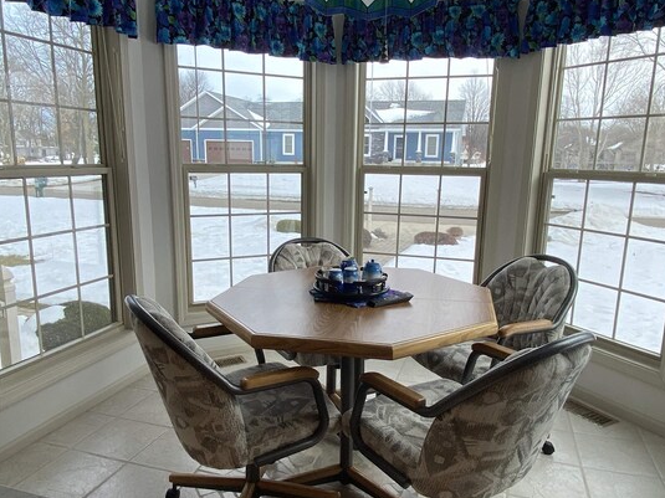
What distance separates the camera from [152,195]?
3.30 metres

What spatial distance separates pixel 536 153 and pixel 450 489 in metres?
2.45

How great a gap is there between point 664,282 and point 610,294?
0.32 m

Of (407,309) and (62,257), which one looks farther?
(62,257)

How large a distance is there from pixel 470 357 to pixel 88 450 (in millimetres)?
1940

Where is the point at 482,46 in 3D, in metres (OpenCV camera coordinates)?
(0.99, -1.33, 3.26)

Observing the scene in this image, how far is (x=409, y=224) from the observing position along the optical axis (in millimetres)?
3812

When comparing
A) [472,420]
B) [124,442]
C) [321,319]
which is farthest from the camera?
[124,442]

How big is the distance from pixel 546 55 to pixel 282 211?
2.09m

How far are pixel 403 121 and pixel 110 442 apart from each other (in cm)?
285

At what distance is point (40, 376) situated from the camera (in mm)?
2550

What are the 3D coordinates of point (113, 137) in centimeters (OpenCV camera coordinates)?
(-134, -68, 303)

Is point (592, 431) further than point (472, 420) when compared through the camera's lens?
Yes

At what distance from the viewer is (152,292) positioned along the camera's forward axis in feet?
11.1

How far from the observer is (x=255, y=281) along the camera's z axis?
262 cm

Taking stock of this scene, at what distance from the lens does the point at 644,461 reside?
95.5 inches

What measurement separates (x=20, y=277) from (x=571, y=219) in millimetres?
3233

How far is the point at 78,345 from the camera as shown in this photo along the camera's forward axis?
287 cm

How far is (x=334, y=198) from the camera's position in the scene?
12.7 ft

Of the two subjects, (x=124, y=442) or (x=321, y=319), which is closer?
(x=321, y=319)

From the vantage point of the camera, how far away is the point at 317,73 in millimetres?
3653

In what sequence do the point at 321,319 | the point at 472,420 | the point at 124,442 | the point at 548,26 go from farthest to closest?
the point at 548,26 > the point at 124,442 > the point at 321,319 > the point at 472,420

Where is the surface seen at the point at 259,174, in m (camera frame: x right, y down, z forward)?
(-0.55, -0.55, 3.68)
